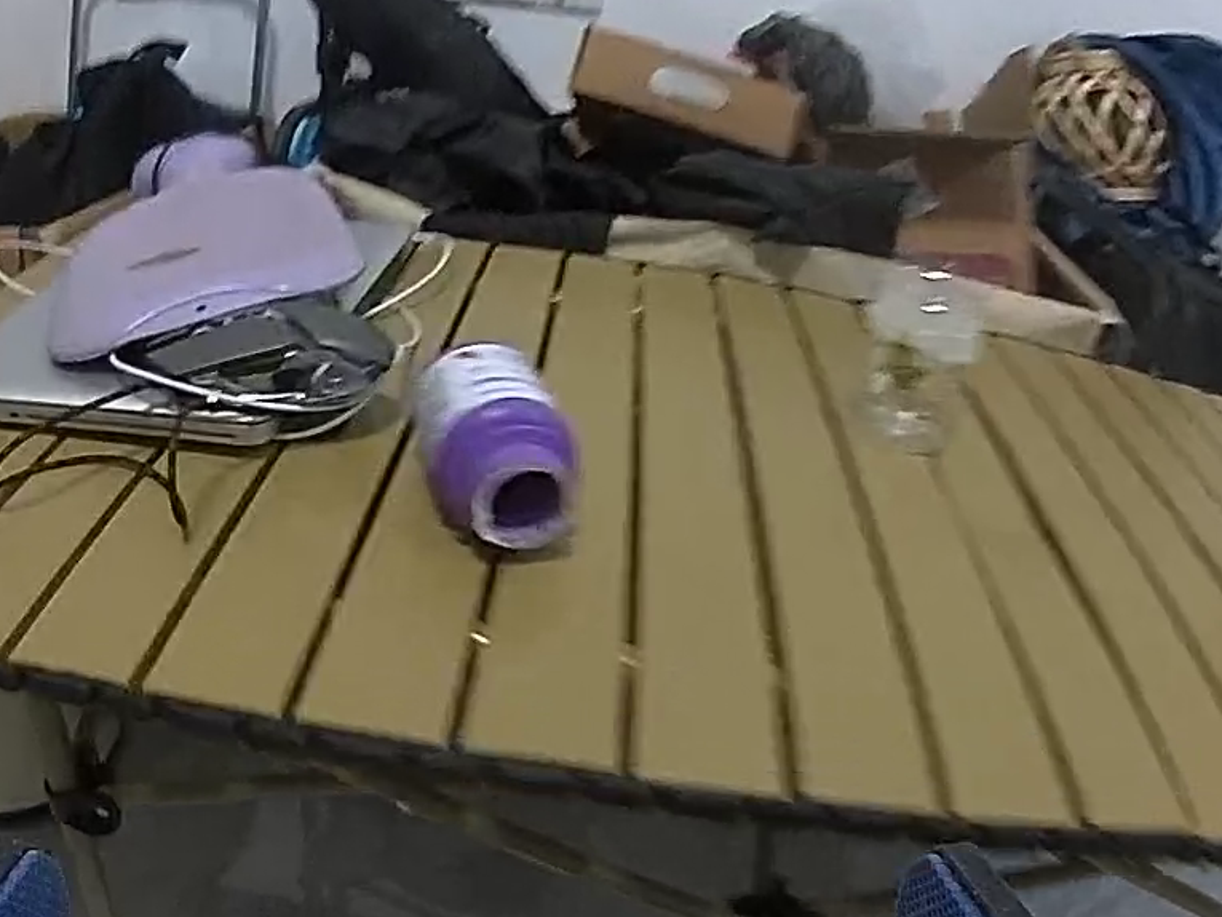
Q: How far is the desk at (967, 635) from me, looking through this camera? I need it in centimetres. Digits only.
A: 40.0
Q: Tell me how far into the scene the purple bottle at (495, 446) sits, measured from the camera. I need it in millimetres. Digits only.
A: 391
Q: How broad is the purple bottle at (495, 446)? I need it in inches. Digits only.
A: 2.5
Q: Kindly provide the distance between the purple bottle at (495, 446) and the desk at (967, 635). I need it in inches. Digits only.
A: 8.9
